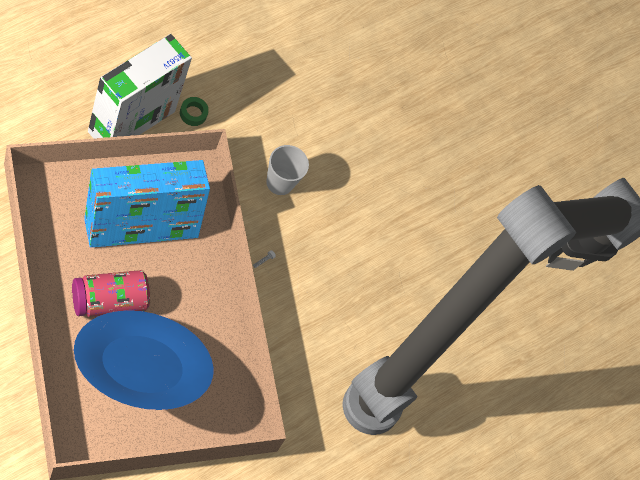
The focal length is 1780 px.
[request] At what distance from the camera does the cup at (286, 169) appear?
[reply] ~3.35 metres
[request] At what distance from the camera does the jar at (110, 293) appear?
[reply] ~3.10 metres
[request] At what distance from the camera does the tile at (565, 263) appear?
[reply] ~3.15 metres
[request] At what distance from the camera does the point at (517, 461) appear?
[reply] ~3.22 metres
